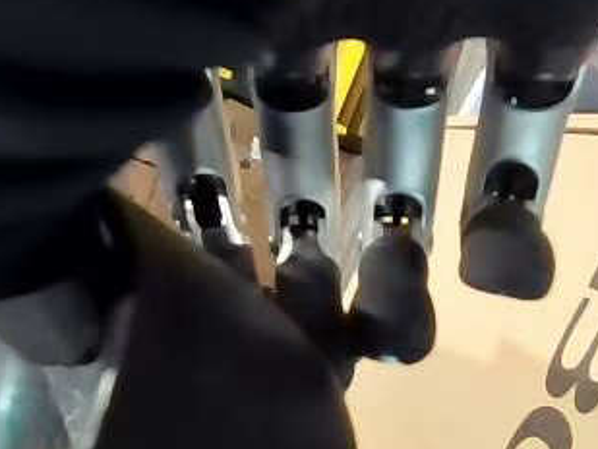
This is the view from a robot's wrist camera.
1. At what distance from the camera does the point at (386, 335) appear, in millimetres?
107 millimetres
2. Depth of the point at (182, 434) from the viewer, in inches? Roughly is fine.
3 inches
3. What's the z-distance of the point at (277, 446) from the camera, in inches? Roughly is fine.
3 inches
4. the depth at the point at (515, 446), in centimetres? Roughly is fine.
30 centimetres
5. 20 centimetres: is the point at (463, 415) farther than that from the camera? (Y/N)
Y
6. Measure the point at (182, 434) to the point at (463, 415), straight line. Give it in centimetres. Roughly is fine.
31 centimetres
